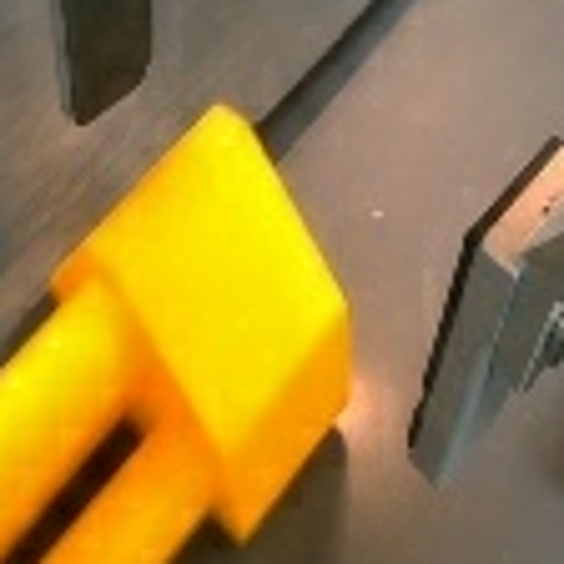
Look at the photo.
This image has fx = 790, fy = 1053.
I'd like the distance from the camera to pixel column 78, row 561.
around 0.163 m
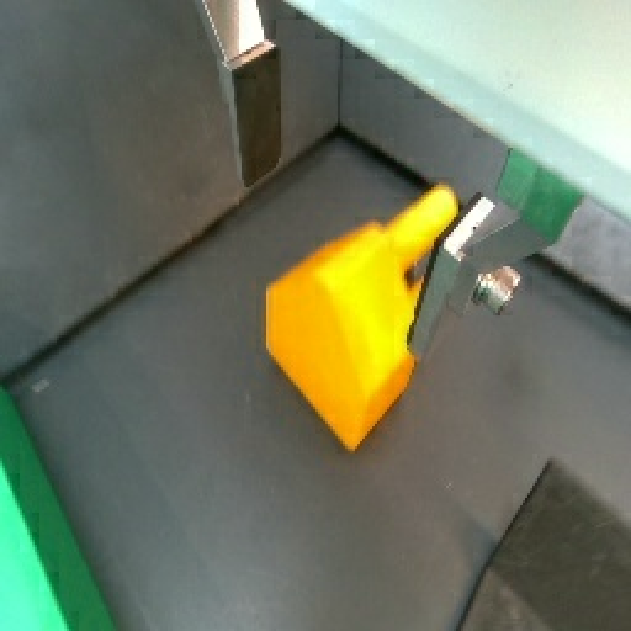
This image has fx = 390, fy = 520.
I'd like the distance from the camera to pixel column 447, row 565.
around 0.159 m
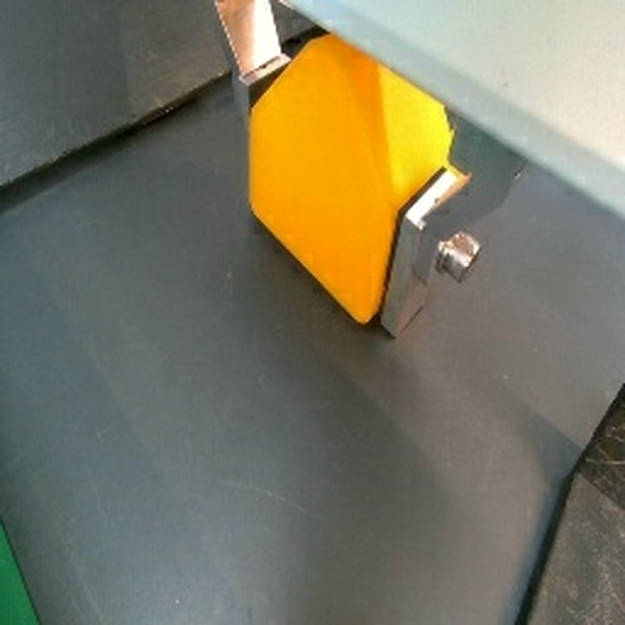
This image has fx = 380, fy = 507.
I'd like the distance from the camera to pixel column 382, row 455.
around 0.111 m
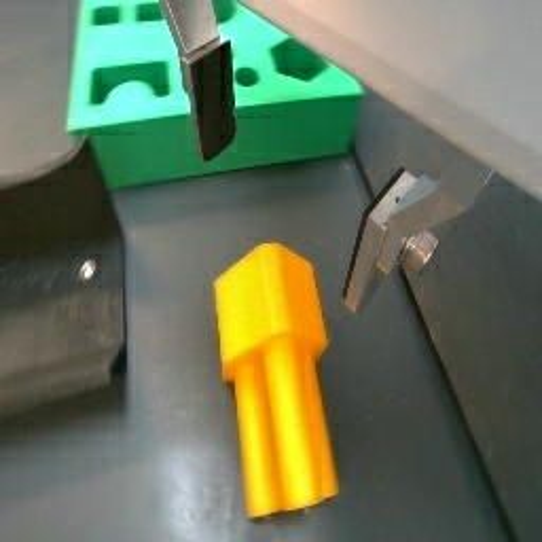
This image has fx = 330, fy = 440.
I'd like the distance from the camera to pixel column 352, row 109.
around 0.280 m
